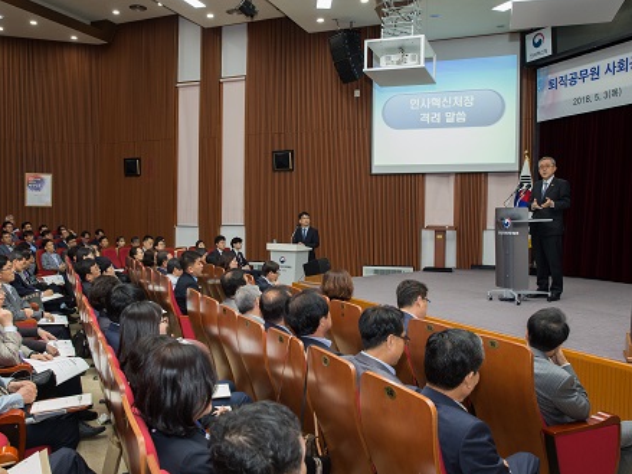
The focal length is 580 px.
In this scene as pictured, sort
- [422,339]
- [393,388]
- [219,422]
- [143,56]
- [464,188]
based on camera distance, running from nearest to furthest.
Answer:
1. [219,422]
2. [393,388]
3. [422,339]
4. [464,188]
5. [143,56]

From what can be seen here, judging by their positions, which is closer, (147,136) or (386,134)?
(386,134)

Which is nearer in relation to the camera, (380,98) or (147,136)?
(380,98)

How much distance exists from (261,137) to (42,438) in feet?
31.0

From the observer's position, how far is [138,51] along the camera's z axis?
12.8 meters

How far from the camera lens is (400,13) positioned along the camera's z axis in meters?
7.76

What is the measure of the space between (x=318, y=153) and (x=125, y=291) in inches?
317

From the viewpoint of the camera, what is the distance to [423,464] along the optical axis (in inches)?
69.7

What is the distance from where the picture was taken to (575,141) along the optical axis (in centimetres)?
922

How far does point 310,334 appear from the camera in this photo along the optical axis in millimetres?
3199

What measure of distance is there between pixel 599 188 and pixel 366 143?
3.96m

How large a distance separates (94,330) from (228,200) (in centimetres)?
913

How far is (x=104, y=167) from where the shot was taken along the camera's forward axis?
44.3ft

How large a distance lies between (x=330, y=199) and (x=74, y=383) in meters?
7.99

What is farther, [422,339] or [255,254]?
[255,254]

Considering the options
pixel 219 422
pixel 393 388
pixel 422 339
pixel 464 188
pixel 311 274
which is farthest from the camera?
pixel 464 188

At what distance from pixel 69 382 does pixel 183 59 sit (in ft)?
33.1

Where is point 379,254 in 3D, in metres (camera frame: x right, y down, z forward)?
(1.18, 0.32, 10.89)

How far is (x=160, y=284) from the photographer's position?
18.3 ft

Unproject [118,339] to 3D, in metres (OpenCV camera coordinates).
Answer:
(-1.13, 0.59, 3.23)

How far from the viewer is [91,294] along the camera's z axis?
3980 mm

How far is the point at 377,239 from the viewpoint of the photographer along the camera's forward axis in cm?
1090

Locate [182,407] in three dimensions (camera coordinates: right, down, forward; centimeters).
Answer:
(-41, 52, 172)
